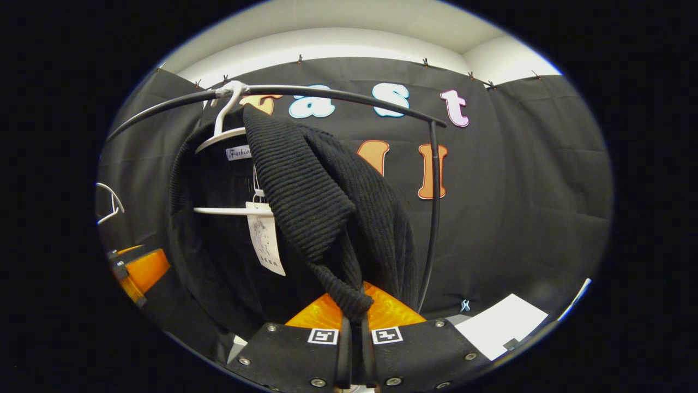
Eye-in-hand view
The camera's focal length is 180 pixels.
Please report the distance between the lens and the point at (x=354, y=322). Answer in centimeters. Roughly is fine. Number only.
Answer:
8
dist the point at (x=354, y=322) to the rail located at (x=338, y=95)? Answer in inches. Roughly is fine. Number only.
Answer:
13
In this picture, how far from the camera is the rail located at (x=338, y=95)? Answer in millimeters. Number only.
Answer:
235
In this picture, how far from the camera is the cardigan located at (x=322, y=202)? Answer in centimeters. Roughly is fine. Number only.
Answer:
11
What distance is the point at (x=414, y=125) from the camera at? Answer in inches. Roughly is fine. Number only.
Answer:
32
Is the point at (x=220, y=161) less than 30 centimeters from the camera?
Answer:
Yes
